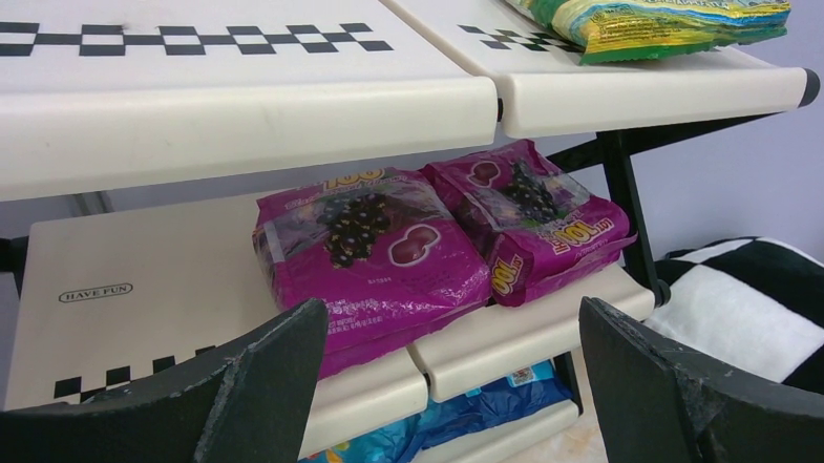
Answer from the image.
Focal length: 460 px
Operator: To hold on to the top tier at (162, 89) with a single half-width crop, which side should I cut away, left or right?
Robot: right
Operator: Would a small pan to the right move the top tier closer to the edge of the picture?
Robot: yes
